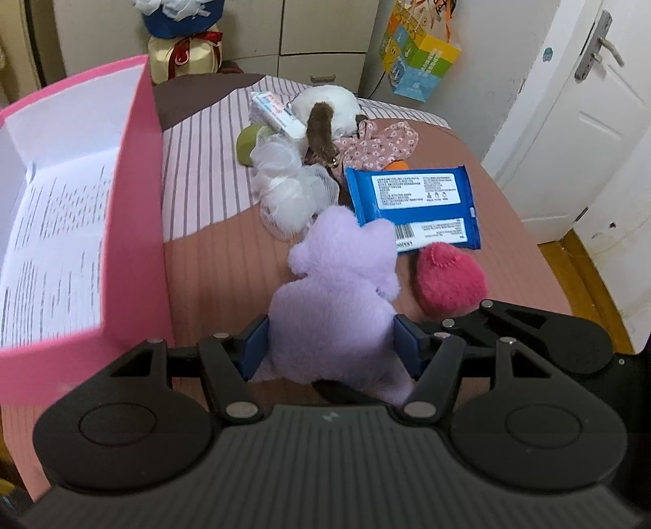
Q1. what depth is the spot at (x=389, y=256) at
1) 16.7cm
2) 5.9cm
3) 3.5cm
4) 9.9cm
A1. 1)

Q2. Quick check: how far is the spot at (x=122, y=174) from the spot at (x=232, y=105)?
1) 26.5cm
2) 12.4cm
A2. 1)

Q3. how far away is the spot at (x=140, y=184) from the camera in this shot
1) 12.2cm
2) 17.6cm
A3. 2)

